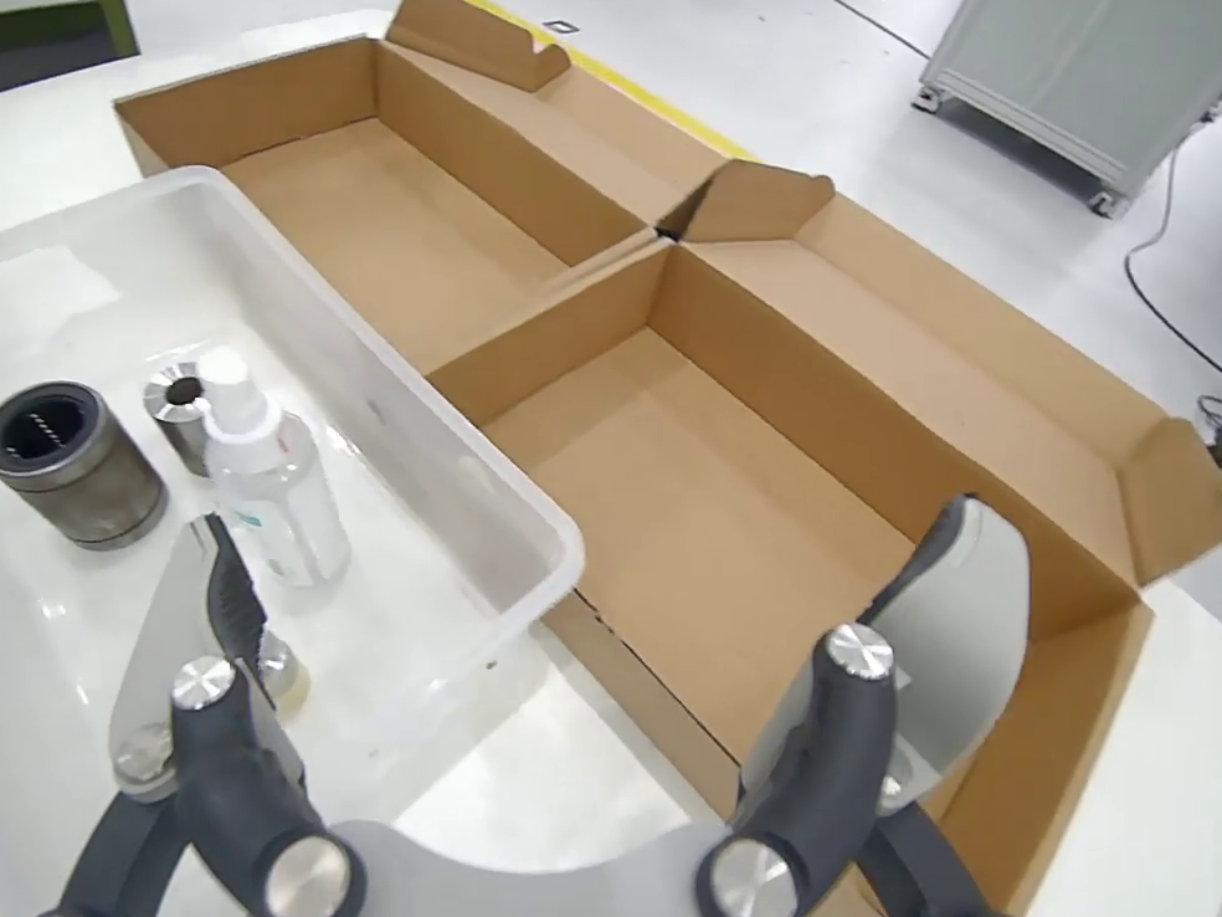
So how far away from us is the small bottle in this picture, in cm? Tell me briefly. Answer: About 21.6 centimeters.
is the black steel sleeve thinner than 3.9 centimeters across
Write 1 for yes and 0 for no. Answer: 0
How far does the little knob lie from the point of view of this shot, in cm? Answer in a sentence. Answer: Its depth is about 25.4 centimeters.
